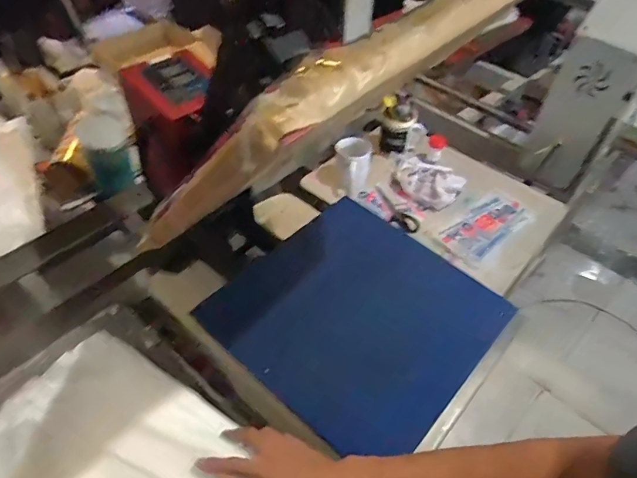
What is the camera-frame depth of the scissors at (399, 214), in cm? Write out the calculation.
Edge pixels: (376, 189), (420, 226)
Real span across the line of sight ≈ 13.4 cm
Span in the image = √((420 - 376)² + (226 - 189)²) = 57 px
Focal length ≈ 420 px
Distance = focal length × real span / span in the image = 420 × 13.4 / 57 = 98.7 cm
